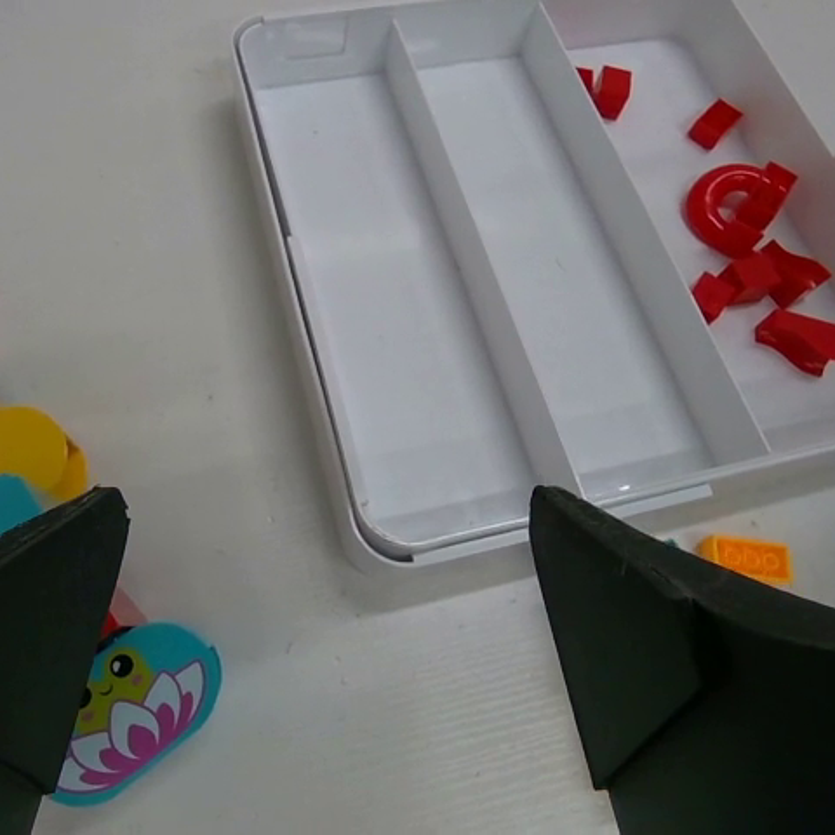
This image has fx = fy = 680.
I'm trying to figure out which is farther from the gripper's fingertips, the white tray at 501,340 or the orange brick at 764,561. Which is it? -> the orange brick
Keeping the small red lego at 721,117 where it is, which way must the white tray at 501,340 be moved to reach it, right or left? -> right
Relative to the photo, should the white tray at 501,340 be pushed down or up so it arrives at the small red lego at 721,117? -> up
